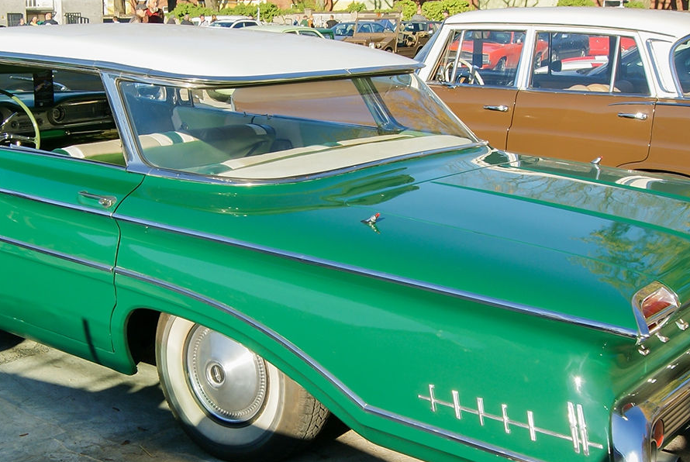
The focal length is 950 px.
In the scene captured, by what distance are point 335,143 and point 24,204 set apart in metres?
1.32

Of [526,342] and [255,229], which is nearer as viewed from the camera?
[526,342]

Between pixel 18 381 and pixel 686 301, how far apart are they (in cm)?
287

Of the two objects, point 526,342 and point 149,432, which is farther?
point 149,432

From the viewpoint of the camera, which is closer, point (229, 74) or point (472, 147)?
point (229, 74)

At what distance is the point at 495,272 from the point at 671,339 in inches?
21.1

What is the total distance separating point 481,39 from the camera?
7060 mm

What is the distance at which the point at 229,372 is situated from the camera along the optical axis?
337 cm

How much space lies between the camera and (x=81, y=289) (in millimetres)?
3629

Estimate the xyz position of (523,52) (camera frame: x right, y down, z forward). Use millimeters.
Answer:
(1247, -1254, 6798)

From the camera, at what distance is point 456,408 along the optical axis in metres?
2.74

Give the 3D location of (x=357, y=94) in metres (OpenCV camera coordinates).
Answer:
(0.05, -0.61, 4.26)

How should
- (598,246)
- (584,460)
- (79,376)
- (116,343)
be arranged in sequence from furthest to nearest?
1. (79,376)
2. (116,343)
3. (598,246)
4. (584,460)

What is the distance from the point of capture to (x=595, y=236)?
3.12m

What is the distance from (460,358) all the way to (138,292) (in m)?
1.29

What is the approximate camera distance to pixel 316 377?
9.84 feet

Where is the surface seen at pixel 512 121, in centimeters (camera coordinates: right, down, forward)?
(115, -76, 671)

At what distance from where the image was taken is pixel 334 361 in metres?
2.95

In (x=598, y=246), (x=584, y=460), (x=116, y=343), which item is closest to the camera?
(x=584, y=460)

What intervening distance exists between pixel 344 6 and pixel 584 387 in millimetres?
65803

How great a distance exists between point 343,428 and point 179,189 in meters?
1.09

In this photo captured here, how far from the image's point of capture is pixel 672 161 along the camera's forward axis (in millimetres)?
6122

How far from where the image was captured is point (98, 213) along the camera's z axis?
3581 millimetres
